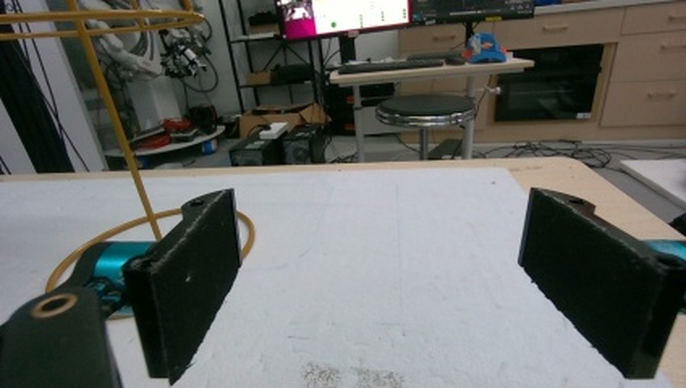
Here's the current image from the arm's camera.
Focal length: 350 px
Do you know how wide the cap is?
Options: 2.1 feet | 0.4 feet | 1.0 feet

0.4 feet

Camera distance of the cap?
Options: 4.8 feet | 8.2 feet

4.8 feet

